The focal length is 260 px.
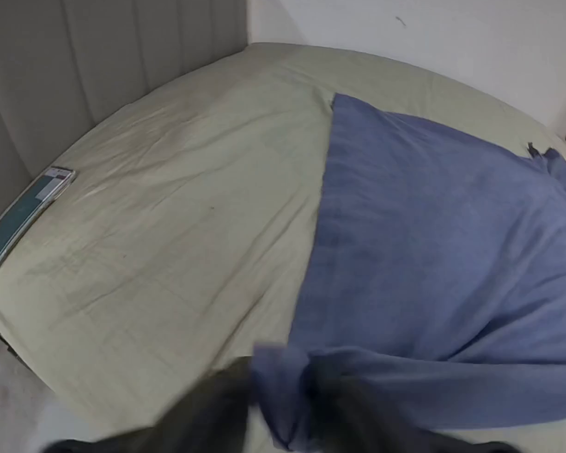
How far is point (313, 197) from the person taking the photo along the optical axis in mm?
251

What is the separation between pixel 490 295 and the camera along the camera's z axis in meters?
0.180

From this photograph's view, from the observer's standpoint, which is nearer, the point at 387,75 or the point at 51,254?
the point at 51,254

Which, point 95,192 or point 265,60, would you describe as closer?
point 95,192

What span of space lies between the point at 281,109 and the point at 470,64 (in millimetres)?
936

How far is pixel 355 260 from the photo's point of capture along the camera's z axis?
201 mm

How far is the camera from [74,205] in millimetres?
237

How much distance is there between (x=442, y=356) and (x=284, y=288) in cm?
12.9

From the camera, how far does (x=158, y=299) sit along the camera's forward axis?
0.556 ft

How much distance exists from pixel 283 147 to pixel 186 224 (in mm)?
158

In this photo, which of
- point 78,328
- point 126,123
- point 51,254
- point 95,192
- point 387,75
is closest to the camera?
point 78,328

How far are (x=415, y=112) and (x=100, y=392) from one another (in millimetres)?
590

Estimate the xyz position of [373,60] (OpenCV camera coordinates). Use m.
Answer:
(0.307, -0.576, 0.762)

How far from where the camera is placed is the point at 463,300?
0.589 ft

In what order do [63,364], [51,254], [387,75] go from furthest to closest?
[387,75] > [51,254] > [63,364]

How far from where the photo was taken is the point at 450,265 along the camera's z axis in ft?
0.668

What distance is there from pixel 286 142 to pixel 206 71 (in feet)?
1.424

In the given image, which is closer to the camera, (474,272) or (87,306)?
(87,306)

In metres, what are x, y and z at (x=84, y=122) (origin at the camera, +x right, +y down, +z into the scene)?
(-0.355, -0.195, 0.364)

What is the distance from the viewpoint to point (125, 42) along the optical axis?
1.247ft

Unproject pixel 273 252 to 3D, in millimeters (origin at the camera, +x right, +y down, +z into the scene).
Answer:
(-7, 20, 202)

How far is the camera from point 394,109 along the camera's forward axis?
436 millimetres

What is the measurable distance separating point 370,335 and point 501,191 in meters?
0.315
